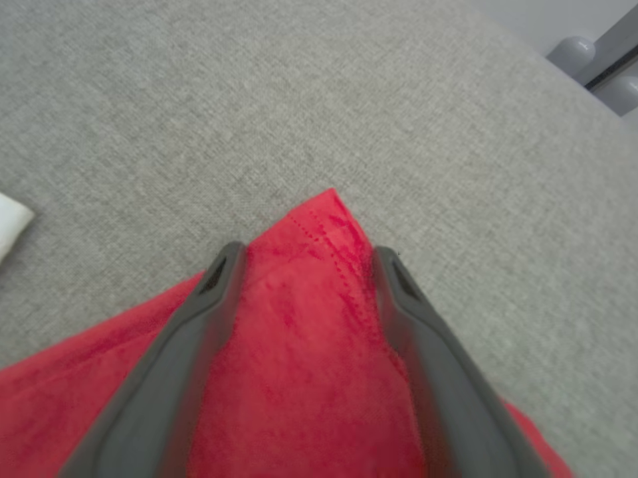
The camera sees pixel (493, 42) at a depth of 0.152 m.
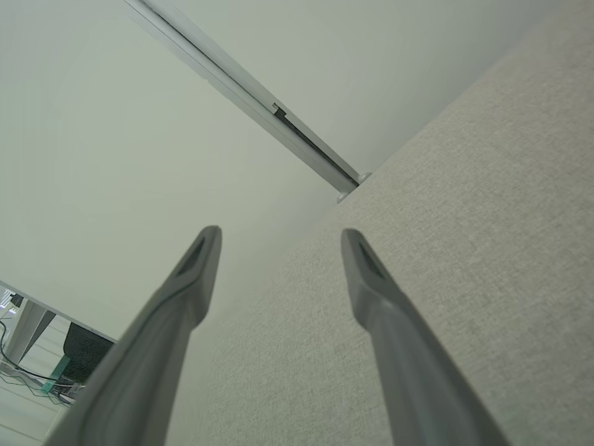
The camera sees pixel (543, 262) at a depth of 0.176 m.
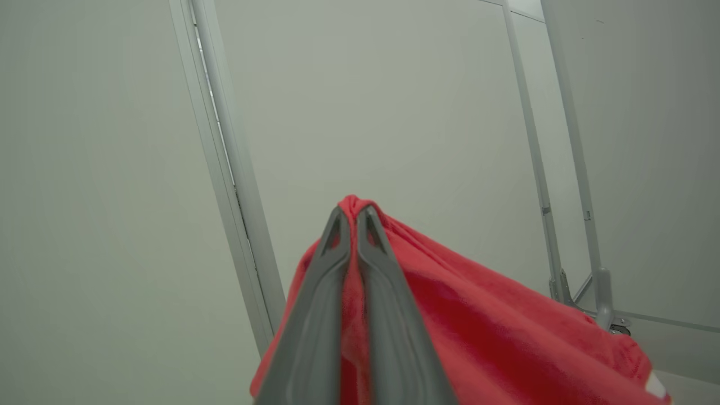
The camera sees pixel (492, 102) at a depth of 0.887 m.
